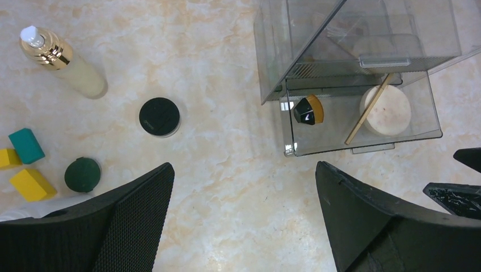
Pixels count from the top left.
### Benchmarked against the white bottle at pixel 44,47, is the bottom drawer at pixel 319,138 farther or closer from the viewer's standpoint?
Farther.

### In the photo, is the beige round disc at pixel 388,119 further right or further left than the white bottle at pixel 44,47?
Right.

### What camera-frame translation would place the beige round disc at pixel 388,119 exactly where the bottom drawer at pixel 319,138 is (left/right, up/down, forward/back)?
Left by 3.9 in; down by 1.3 in; forward by 2.0 in.

